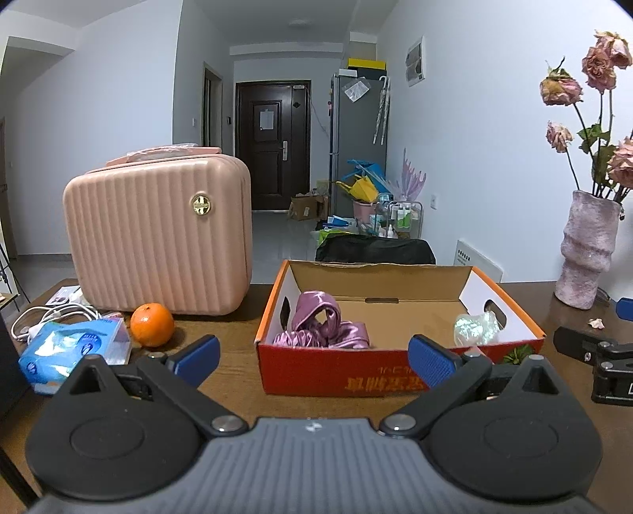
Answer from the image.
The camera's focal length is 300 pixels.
Q: Depth reading at the purple satin scrunchie located at 320,326? [m] Digits only.
A: 0.32
Q: Depth reading at the spot at 169,33? [m] Digits only.
A: 1.80
Q: Depth reading at the pink ribbed suitcase located at 158,233? [m] Digits only.
A: 0.36
Q: Depth reading at the spot at 239,190? [m] Digits only.
A: 0.39
Q: Depth reading at the blue tissue pack located at 75,348? [m] Digits only.
A: 0.25
Q: Depth reading at the spot at 140,121? [m] Digits only.
A: 2.10
Q: Is the orange cardboard box located at 336,374 farther from the camera than the spot at 271,226?
A: No.
